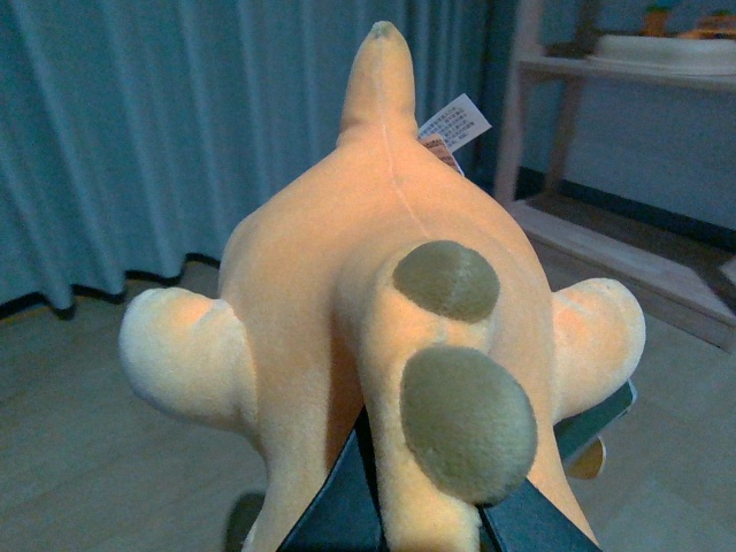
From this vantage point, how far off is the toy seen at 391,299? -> 7.4 cm.
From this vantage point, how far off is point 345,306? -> 10.3 cm.
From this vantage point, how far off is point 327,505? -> 6.4 cm.
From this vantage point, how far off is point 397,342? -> 7.0 cm.
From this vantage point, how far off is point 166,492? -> 65.7 cm.
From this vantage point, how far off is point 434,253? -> 7.5 cm.
